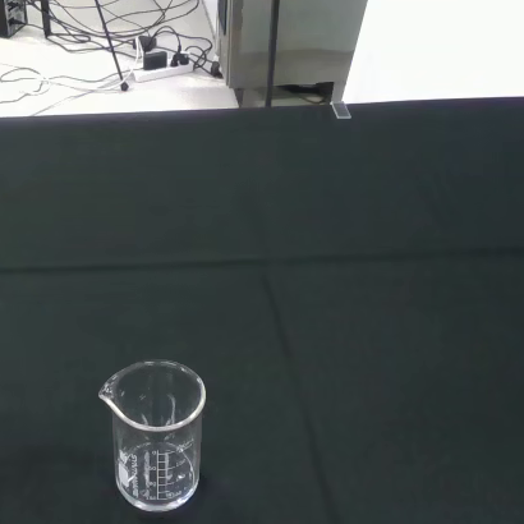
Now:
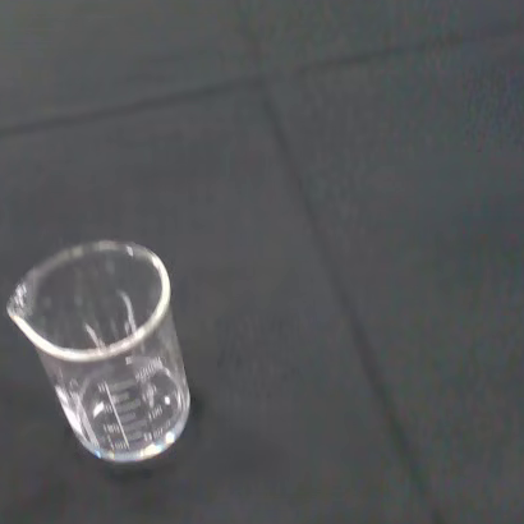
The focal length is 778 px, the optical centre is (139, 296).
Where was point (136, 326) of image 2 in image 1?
[175, 418]
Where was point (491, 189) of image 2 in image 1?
[415, 366]
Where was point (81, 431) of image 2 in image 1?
[127, 484]
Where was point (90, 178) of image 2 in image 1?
[136, 313]
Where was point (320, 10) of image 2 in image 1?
[311, 219]
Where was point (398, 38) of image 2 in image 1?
[363, 249]
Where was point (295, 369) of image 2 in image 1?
[272, 466]
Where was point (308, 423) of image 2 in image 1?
[278, 503]
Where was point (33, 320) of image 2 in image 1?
[114, 403]
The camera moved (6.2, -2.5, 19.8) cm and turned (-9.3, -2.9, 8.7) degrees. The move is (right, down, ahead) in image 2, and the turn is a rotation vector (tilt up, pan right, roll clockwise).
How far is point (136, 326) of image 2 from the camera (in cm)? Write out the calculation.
Match in image 1: (175, 418)
Lens distortion: small
With the camera's turn undone = (175, 418) rotated by (9.3, 2.9, -8.7) degrees = (222, 282)
Shift in x = 222 - 136 = 86 px
Pixels from centre = 222 - 139 = 83 px
Depth = (focal length · move right - pixels from centre · move ahead) / shift = (778 · 6.2 - 83 · 19.8) / 86 = (4823.6 - 1643.4) / 86 = 3180.2 / 86 = 37.0 cm
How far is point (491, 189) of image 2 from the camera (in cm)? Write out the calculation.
Match in image 1: (415, 366)
Lens distortion: small
With the camera's turn undone = (415, 366) rotated by (9.3, 2.9, -8.7) degrees = (459, 193)
Shift in x = 459 - 491 = -32 px
Pixels from centre = 459 - 139 = 320 px
Depth = (focal length · move right - pixels from centre · move ahead) / shift = (778 · 6.2 - 320 · 19.8) / (-32) = (4823.6 - 6336) / (-32) = -1512.4 / (-32) = 47.3 cm
